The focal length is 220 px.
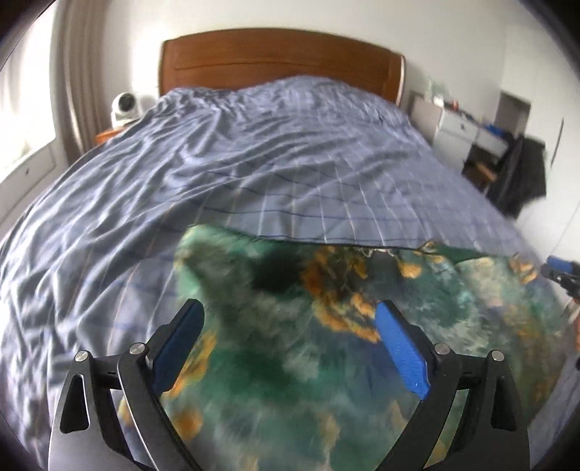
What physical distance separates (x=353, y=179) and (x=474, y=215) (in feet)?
1.082

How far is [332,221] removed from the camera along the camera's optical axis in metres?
0.348

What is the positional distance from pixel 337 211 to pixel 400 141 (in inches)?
29.42

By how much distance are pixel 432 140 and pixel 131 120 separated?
7.404 ft

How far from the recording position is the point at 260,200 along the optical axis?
352 millimetres

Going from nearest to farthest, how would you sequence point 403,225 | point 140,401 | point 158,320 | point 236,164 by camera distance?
point 140,401 < point 158,320 < point 403,225 < point 236,164

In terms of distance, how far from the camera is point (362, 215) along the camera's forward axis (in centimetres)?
36.9

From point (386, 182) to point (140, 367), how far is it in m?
0.532

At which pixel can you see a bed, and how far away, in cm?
(254,163), 45.5 cm

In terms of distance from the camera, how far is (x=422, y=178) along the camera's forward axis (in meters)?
0.540

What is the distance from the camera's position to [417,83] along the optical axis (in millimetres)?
1283

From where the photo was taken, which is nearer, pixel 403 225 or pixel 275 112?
pixel 403 225

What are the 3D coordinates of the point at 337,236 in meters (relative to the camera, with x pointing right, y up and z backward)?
(0.071, 0.005, -0.323)

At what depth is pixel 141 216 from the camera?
267 mm

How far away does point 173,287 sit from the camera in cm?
22.0

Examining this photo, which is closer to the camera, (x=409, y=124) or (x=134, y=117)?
(x=409, y=124)

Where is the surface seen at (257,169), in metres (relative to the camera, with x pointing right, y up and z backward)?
(-0.064, 0.143, -0.434)

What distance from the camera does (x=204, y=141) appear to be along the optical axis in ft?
1.863

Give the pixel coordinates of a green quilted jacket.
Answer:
(326,326)
